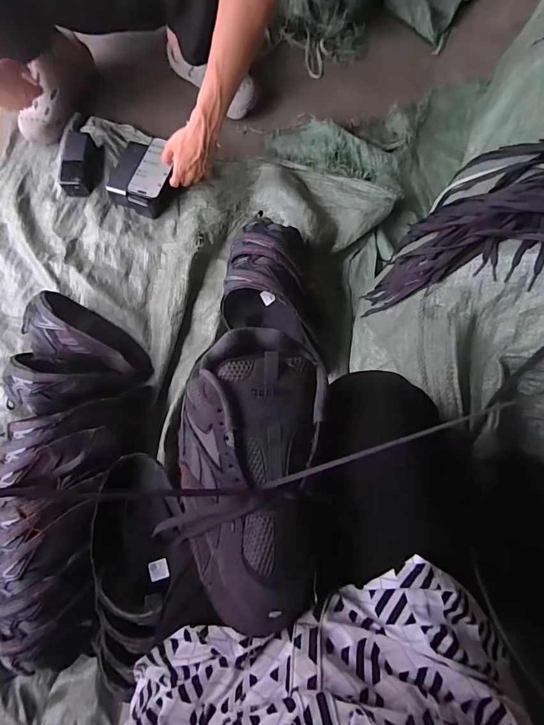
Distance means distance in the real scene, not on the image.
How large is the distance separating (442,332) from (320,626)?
0.353 meters

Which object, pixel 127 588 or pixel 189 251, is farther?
pixel 189 251

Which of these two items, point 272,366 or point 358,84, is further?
point 358,84

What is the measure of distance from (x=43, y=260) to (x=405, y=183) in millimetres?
780

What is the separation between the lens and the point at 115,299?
848 mm

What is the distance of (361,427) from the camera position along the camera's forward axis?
0.368m

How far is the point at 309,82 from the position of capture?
104.6cm

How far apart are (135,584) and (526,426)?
0.579m

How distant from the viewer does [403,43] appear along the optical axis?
1019mm

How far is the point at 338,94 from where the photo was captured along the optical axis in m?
1.040

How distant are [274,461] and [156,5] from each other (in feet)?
3.045

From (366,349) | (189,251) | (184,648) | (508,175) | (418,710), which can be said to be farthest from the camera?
(189,251)

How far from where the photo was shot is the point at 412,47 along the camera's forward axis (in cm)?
101.5

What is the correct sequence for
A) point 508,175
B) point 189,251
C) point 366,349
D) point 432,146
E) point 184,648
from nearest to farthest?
point 184,648 → point 508,175 → point 366,349 → point 189,251 → point 432,146

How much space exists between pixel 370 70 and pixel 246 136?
1.163 feet

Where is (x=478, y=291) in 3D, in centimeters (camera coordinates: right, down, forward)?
(25.4, -8.7, 51.8)

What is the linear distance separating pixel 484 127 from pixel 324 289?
0.383m

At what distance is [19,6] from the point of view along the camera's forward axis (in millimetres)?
811

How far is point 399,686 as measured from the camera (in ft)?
1.061

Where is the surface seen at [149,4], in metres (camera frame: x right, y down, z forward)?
(-0.234, -0.686, 0.809)

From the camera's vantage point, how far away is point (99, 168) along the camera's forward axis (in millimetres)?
944

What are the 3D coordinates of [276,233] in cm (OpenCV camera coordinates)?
(0.8, -22.7, 74.0)

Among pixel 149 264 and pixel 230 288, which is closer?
pixel 230 288
